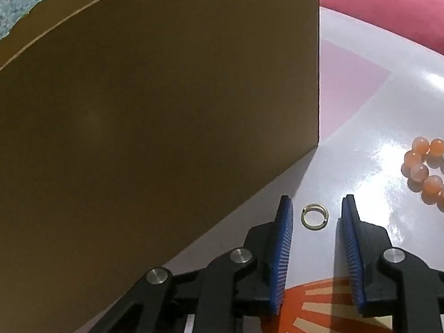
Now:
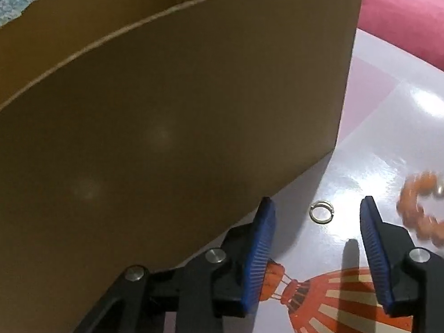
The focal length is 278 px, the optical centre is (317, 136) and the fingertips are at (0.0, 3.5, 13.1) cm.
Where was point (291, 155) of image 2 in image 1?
[271, 151]
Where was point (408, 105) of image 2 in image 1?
[402, 93]
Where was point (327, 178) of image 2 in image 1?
[313, 178]
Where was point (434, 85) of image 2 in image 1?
[432, 69]
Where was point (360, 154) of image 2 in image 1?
[349, 150]
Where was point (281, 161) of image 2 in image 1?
[261, 158]
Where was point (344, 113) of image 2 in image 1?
[323, 104]
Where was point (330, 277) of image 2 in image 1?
[309, 288]
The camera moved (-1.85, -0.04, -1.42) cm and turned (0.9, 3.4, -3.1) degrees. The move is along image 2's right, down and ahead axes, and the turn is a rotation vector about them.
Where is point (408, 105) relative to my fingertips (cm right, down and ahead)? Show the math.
Match in image 1: (402, 93)
Lens distortion: small
Without the rotation = (402, 93) rotated by (-0.9, -3.4, 3.1) degrees = (386, 102)
Disparity in x = 386 − 408 = -22 px
Pixels from centre = 386 − 317 = 69 px
Depth = (focal length × move right − pixels from centre × move ahead) / disparity = (278 × (-1.85) − 69 × (-1.42)) / (-22) = (-514.3 − (-97.98)) / (-22) = -416.32 / (-22) = 18.9 cm
Right of the camera ≈ 6.4 cm
Down from the camera ≈ -2.2 cm
From the fingertips = (right, down, depth) − fingertips = (6.4, -2.2, 18.9) − (0.0, 3.5, 13.1) = (6.4, -5.7, 5.8) cm
If I closed now, would that point be between the fingertips? no
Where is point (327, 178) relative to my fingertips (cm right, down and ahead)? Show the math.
Match in image 1: (313, 178)
Lens distortion: small
Without the rotation = (313, 178) rotated by (-0.9, -3.4, 3.1) degrees = (294, 182)
Disparity in x = 294 − 327 = -33 px
Pixels from centre = 294 − 317 = -23 px
Depth = (focal length × move right − pixels from centre × move ahead) / disparity = (278 × (-1.85) − (-23) × (-1.42)) / (-33) = (-514.3 − 32.66) / (-33) = -546.96 / (-33) = 16.6 cm
Right of the camera = (x − centre x) × depth / focal length = (327 − 317) × 16.6 / 278 = 0.6 cm
Down from the camera = (y − centre y) × depth / focal length = (178 − 136) × 16.6 / 278 = 2.5 cm
From the fingertips = (right, down, depth) − fingertips = (0.6, 2.5, 16.6) − (0.0, 3.5, 13.1) = (0.6, -1.0, 3.5) cm
If I closed now, would that point be between the fingertips? no
